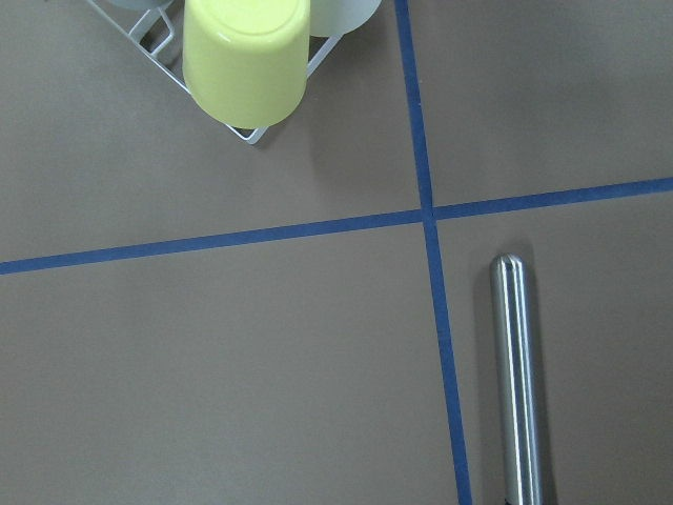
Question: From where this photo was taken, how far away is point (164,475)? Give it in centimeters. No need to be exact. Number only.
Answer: 39

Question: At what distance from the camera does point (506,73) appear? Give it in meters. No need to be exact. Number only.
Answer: 0.36

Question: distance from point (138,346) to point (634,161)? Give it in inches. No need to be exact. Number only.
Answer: 16

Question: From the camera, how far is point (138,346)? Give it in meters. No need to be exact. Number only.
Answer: 0.39

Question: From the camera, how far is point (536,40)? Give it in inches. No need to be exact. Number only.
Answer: 14

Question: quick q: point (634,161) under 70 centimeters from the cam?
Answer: Yes

